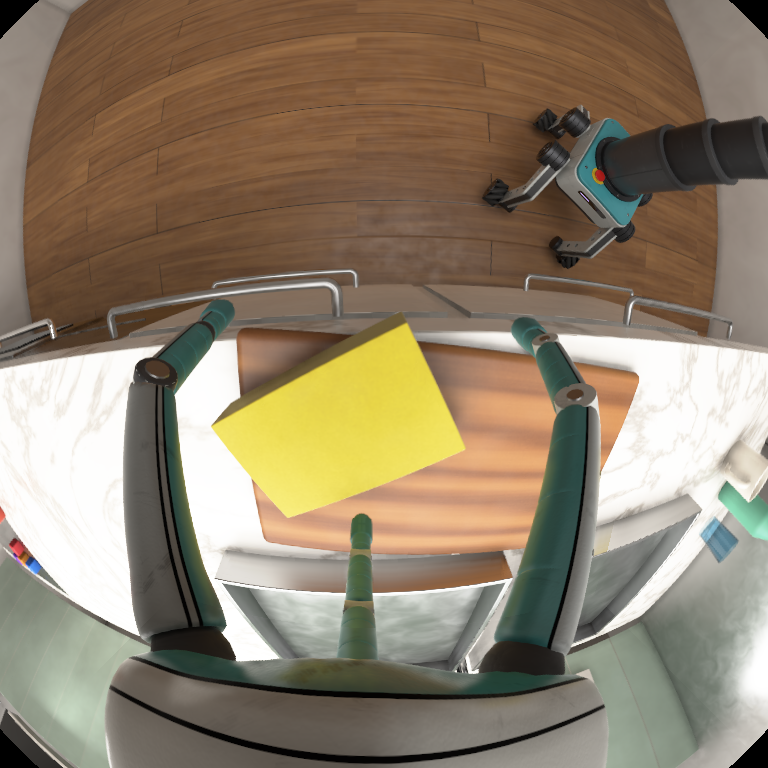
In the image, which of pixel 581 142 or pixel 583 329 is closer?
pixel 583 329

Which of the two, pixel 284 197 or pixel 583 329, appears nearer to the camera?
pixel 583 329

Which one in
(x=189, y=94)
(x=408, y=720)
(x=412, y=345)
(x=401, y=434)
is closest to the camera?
(x=408, y=720)

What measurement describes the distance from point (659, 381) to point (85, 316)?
77.30 inches

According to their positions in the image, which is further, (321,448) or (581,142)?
(581,142)

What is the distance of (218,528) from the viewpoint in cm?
28.8

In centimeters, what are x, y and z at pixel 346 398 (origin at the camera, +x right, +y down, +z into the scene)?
(-2.1, 0.8, 17.3)

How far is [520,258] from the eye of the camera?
40.17 inches

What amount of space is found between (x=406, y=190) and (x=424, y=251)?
22.9 centimetres

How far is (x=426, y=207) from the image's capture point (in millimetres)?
949

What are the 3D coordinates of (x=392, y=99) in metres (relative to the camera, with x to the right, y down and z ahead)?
(0.030, -1.008, 0.776)

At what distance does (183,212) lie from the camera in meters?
0.90

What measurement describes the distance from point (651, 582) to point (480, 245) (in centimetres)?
118.1

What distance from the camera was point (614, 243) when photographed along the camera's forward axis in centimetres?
97.9

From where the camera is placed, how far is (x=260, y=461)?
19.0 cm

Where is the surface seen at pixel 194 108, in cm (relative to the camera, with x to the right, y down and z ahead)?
(-75.0, -109.0, 71.7)

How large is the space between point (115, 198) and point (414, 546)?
164.1cm

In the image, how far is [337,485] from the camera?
198mm

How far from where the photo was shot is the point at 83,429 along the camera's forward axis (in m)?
0.24

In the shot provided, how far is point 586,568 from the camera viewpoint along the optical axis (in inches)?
1.64

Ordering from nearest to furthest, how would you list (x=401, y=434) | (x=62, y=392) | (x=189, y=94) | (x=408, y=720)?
(x=408, y=720)
(x=401, y=434)
(x=62, y=392)
(x=189, y=94)

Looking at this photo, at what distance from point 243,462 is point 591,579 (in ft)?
1.81

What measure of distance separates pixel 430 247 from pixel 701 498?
3.466ft
